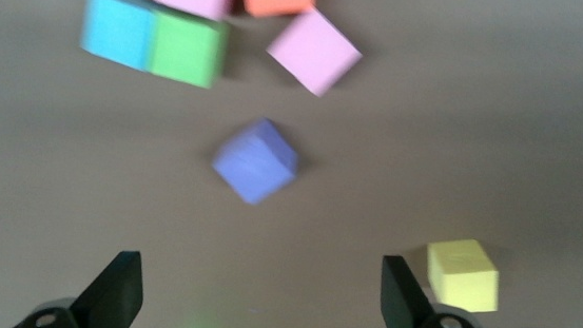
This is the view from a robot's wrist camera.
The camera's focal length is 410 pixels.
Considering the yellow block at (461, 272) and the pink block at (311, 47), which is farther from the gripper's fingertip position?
yellow block

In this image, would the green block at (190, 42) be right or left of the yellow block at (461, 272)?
left

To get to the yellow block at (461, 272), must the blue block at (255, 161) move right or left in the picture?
right

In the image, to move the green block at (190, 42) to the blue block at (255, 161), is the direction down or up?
down

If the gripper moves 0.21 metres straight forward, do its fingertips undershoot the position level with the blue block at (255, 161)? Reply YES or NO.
YES.

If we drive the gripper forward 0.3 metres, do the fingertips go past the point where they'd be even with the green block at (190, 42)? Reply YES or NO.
YES.

